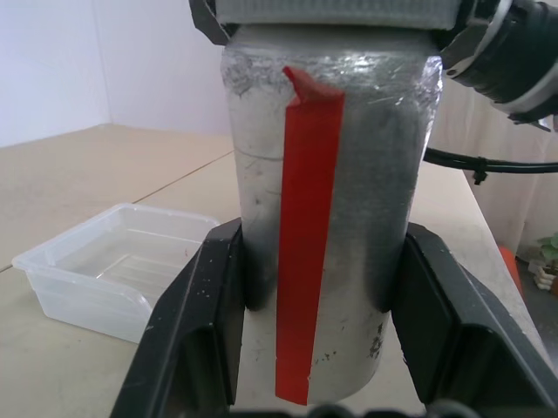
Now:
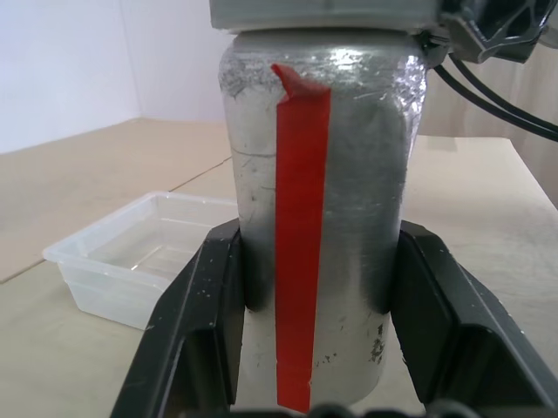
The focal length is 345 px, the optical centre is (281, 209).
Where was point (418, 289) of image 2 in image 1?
on the gripper
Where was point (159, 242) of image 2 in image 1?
[126, 252]
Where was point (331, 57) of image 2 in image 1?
moved
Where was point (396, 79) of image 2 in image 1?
moved
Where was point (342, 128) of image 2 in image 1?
moved
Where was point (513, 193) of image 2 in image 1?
[455, 211]
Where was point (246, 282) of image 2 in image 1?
on the gripper
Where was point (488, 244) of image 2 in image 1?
hidden
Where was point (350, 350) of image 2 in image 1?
moved
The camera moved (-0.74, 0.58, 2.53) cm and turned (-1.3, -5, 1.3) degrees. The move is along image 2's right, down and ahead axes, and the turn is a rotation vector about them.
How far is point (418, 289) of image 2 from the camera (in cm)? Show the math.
Same point in image 1: it moves with the camera, so can't triangulate
Depth ≈ 7.2 cm
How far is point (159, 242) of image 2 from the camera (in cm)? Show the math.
Same point in image 1: (126, 252)
Lens distortion: small
Corrected for the turn = (126, 252) rotated by (1.3, 5, -1.3) degrees = (162, 246)
Parallax in y = 246 − 242 = 4 px, too small to triangulate
Depth ≈ 29.4 cm
